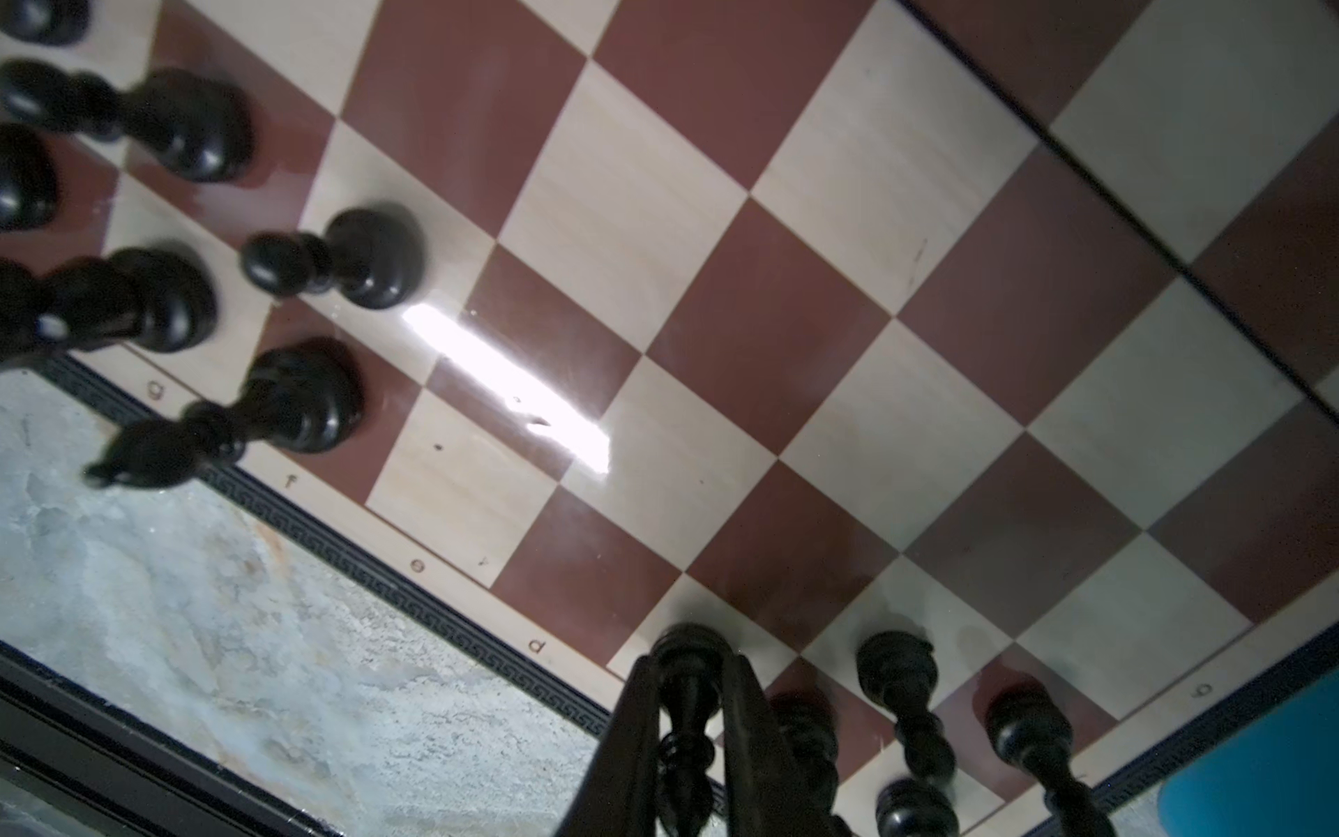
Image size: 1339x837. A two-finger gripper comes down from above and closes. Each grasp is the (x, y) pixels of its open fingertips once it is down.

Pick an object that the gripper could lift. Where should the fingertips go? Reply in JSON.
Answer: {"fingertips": [[782, 703], [1025, 656]]}

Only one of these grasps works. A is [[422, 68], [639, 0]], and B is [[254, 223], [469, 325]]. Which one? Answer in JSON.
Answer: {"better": "B", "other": "misses"}

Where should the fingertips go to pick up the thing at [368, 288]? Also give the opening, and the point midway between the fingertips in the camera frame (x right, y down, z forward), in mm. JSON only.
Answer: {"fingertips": [[339, 124], [392, 390]], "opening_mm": 40, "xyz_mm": [-54, -23, 79]}

